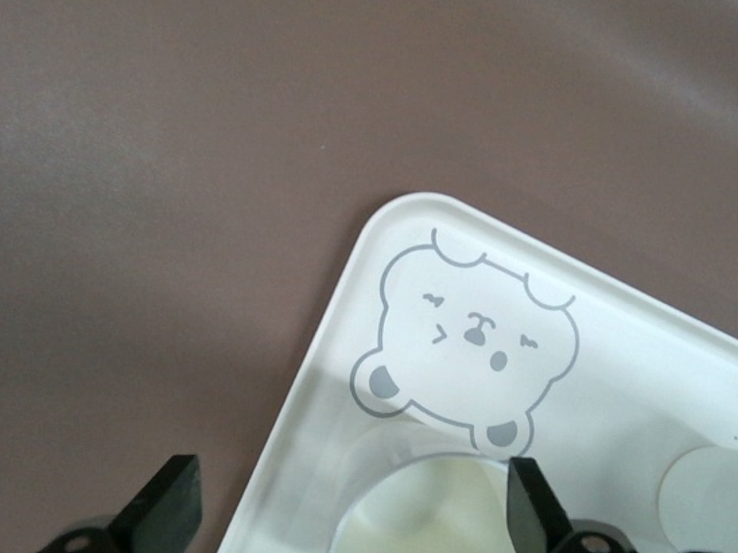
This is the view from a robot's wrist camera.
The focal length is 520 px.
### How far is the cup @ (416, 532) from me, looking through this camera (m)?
0.23 meters

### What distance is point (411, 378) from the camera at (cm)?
24 centimeters

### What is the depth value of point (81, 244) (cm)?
23 centimeters

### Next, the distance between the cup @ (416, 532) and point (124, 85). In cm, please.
23 centimeters

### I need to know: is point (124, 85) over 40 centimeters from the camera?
No

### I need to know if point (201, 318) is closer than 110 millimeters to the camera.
No

